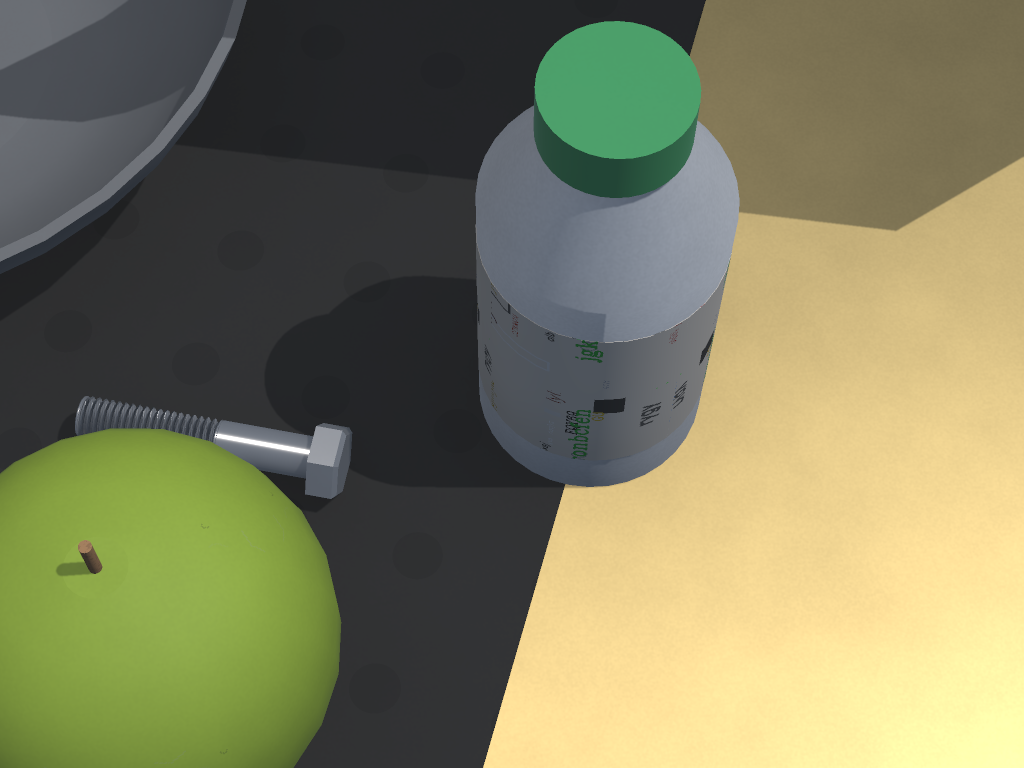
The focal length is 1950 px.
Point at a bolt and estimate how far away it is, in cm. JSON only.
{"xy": [241, 439], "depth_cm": 43.8}
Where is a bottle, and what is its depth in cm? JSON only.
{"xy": [601, 259], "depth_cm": 36.5}
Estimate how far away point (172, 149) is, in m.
0.49
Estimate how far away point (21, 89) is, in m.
0.49
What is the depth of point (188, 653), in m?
0.35
